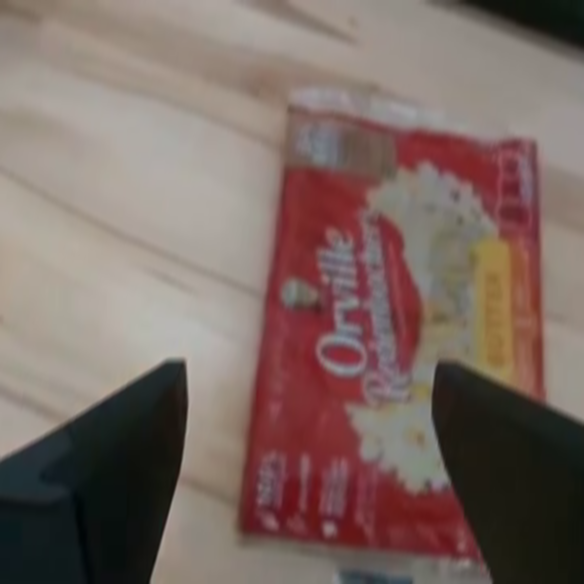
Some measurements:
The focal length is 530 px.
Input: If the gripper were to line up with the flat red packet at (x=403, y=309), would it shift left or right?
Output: right
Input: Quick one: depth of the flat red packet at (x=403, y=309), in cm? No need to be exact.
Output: 18
